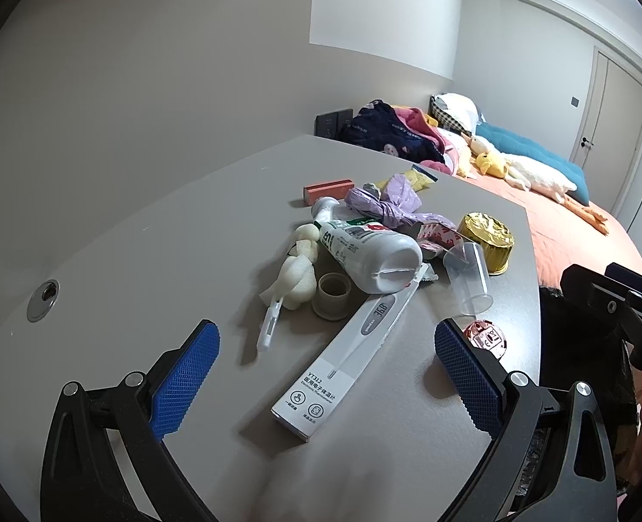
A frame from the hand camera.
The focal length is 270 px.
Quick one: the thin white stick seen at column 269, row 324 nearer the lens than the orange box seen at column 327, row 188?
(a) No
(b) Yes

b

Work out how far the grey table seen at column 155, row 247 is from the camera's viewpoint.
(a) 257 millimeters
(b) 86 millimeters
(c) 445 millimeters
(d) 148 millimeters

a

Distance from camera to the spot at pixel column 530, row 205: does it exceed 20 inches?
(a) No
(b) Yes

b

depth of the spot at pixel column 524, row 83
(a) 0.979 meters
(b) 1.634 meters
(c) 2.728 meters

b

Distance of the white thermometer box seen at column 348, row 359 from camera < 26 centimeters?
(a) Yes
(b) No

a

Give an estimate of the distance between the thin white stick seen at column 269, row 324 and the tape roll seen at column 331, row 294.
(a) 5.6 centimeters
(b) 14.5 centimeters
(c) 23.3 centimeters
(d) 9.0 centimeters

a

